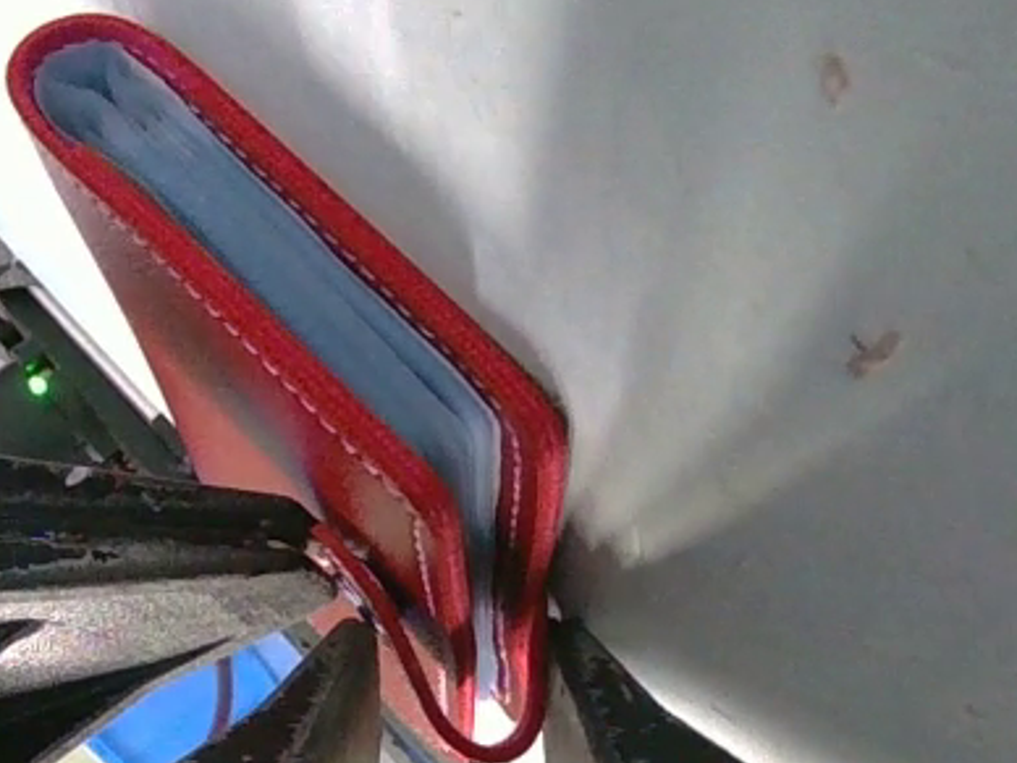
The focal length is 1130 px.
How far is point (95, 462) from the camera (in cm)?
40.6
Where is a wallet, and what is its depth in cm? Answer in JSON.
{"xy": [355, 405], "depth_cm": 10.8}
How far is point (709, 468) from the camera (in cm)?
8.8
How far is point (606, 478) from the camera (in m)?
0.105
